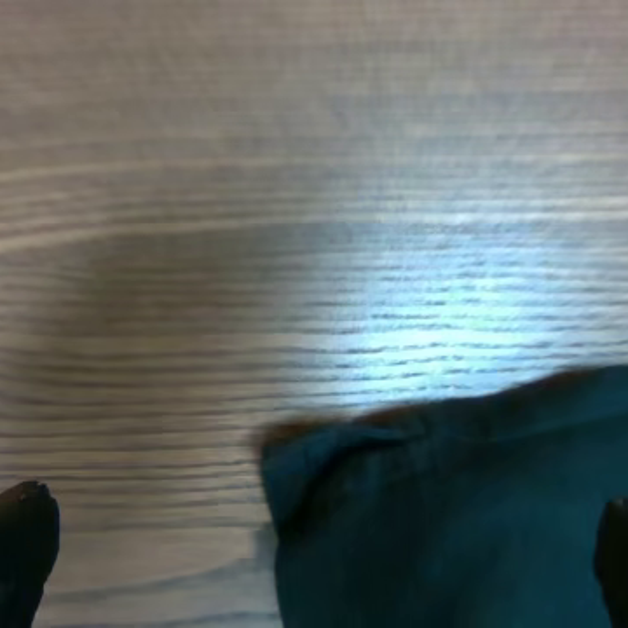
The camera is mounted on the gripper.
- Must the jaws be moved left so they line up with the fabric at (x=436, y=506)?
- No
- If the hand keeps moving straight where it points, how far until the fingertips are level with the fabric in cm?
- 5.5 centimeters
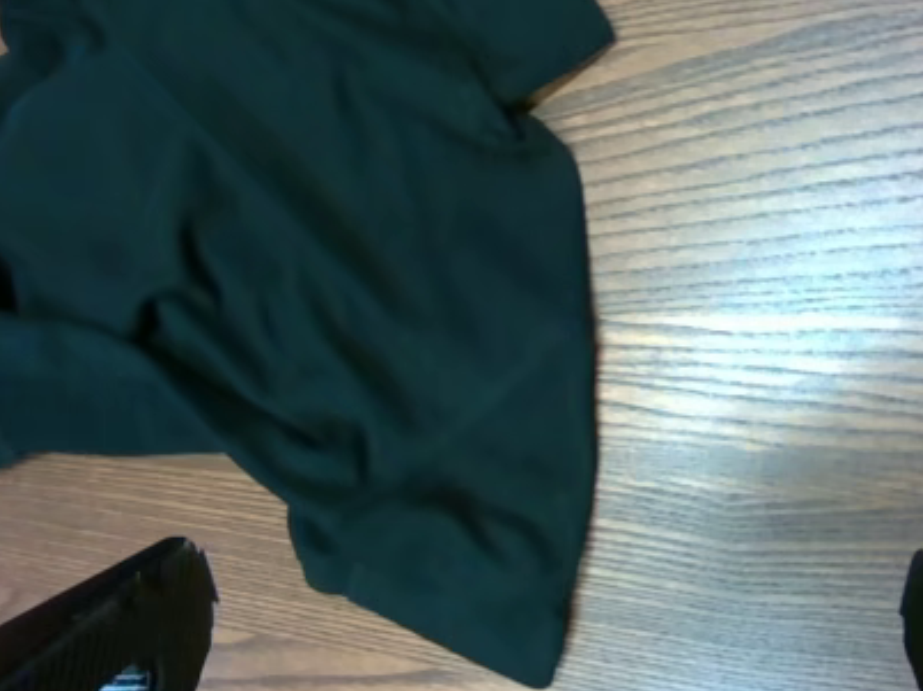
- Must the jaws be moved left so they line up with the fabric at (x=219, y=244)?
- Yes
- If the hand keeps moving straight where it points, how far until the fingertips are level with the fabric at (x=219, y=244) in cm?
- 29.5 centimeters
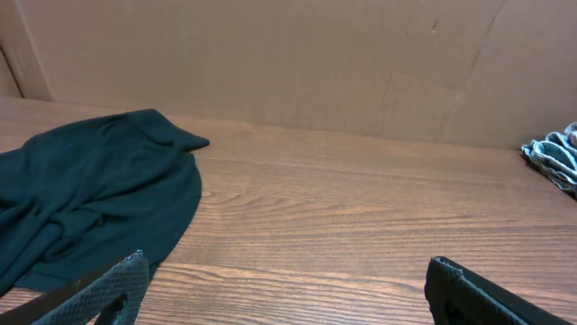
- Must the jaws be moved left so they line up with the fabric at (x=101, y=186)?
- Yes
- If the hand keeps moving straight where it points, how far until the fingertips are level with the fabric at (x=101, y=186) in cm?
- 23.5 centimeters
